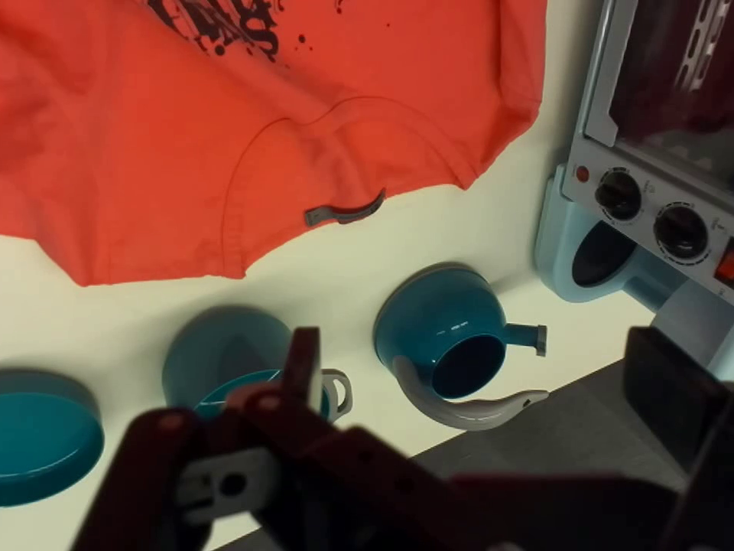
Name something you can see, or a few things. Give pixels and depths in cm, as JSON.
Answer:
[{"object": "shirt", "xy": [159, 154], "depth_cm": 33.9}, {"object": "teal kettle", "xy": [437, 313], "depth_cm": 48.3}]

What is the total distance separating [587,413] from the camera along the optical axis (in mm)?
981

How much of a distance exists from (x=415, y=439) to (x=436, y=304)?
0.25m

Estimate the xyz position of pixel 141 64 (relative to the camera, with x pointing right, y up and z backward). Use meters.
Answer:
(-0.124, 0.116, -0.306)

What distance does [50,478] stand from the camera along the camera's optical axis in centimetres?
43.6

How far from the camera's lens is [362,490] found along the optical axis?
0.276ft

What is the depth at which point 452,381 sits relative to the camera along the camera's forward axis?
51.7 cm

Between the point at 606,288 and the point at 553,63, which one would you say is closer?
the point at 553,63

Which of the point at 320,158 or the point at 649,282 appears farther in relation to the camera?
the point at 649,282

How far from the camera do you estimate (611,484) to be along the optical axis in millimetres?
95

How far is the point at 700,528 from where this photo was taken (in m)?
0.07

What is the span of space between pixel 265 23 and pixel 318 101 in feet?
0.17

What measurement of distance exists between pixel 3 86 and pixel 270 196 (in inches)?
6.52

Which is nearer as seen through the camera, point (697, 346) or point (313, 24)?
point (313, 24)

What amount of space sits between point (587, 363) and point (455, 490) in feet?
2.36

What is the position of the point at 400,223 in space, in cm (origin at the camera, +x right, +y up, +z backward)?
(2.8, 4.3, -46.7)

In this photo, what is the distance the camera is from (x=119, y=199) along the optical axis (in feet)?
1.12

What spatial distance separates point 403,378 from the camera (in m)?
0.48
